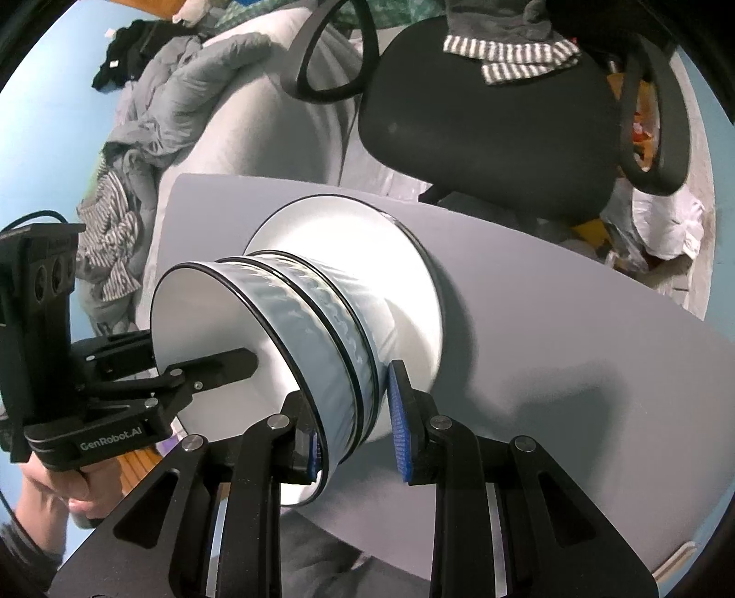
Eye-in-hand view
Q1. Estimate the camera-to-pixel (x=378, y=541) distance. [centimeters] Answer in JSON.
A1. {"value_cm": 23.5}

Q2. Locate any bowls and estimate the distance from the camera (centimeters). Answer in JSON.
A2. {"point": [322, 331], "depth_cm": 9.1}

